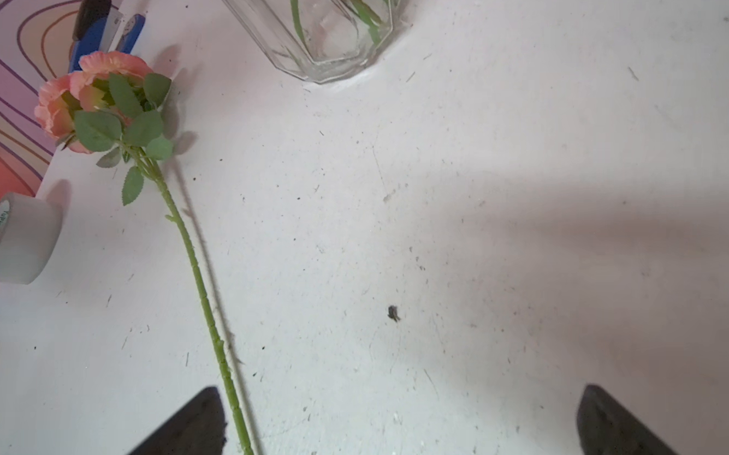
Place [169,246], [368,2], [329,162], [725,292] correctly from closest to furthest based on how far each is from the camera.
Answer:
[725,292] < [368,2] < [329,162] < [169,246]

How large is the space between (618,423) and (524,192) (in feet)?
0.35

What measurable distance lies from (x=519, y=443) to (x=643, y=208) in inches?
3.95

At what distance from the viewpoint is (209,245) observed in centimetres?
30.2

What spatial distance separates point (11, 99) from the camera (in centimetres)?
58.8

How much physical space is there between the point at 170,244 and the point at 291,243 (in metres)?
0.14

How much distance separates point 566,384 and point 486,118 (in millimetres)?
122

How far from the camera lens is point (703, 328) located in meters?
0.12

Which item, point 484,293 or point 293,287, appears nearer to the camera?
point 484,293

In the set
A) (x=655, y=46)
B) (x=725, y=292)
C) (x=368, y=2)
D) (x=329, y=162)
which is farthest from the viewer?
(x=329, y=162)

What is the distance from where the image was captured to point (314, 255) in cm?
23.5

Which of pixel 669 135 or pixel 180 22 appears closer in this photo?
pixel 669 135

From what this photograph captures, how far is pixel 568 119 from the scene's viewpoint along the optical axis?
16.0 centimetres

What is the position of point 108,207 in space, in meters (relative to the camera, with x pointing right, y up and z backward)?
(-0.274, 0.023, -0.431)

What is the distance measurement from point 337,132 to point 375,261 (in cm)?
9.3

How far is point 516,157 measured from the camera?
0.561 feet

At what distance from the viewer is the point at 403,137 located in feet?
0.71

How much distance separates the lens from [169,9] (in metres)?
0.50

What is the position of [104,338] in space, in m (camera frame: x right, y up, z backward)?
(-0.224, -0.089, -0.358)

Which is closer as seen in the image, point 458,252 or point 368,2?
point 458,252

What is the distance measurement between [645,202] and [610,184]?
1.4 centimetres

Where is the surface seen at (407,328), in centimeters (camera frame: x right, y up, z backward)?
(2.2, -4.6, -18.5)

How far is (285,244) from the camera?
25.2cm
